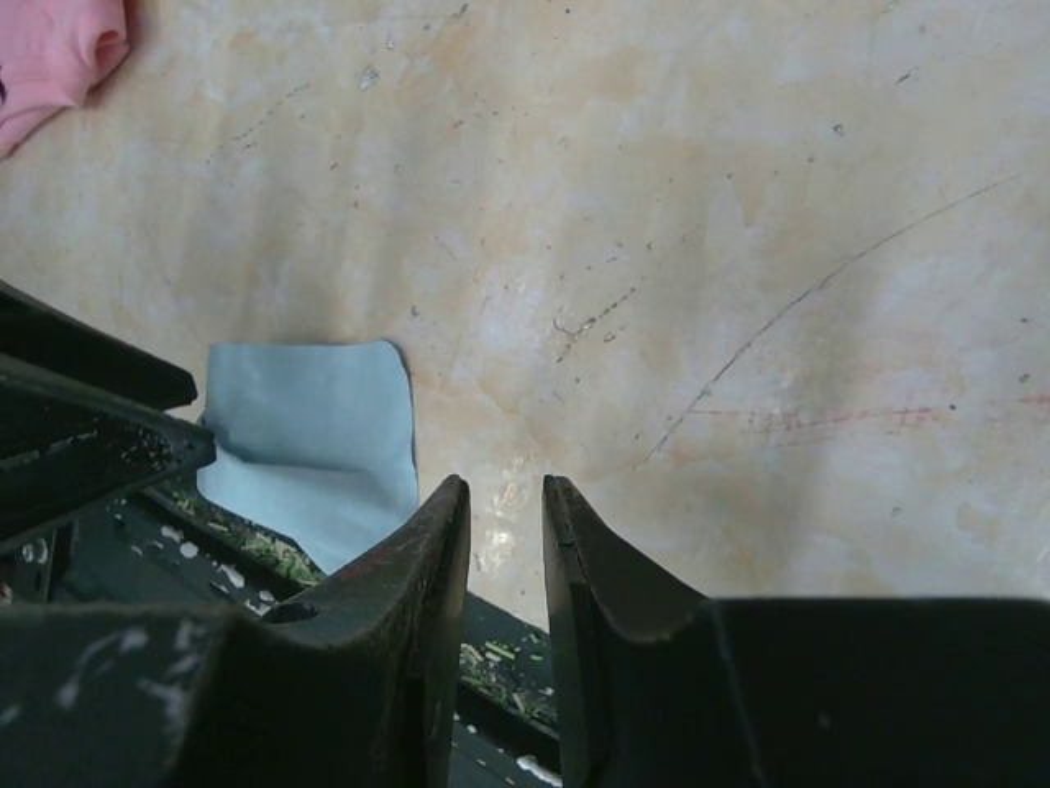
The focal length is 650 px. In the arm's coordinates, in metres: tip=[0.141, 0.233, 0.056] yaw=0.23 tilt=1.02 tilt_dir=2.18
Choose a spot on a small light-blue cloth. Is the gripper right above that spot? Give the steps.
Small light-blue cloth: pixel (307, 419)
Spot straight below the gripper: (595, 473)
Offset right in the picture ≈ -0.108 m
Offset up in the picture ≈ 0.016 m
Picture right, in the arm's axes = (cos(yaw), sin(yaw)) = (cos(0.23), sin(0.23)) = (0.974, 0.228)
Picture up, in the arm's axes = (-sin(yaw), cos(yaw)) = (-0.228, 0.974)
Move = offset right · picture right + offset up · picture up = -0.108 · (0.974, 0.228) + 0.016 · (-0.228, 0.974) = (-0.109, -0.009) m
Goal = tip + move = (0.141, 0.233) + (-0.109, -0.009) = (0.032, 0.224) m
Length of the move = √((-0.109)² + (-0.009)²) = 0.109 m
Lined up (within 0.02 m)? 0.109 ≥ 0.02, so no
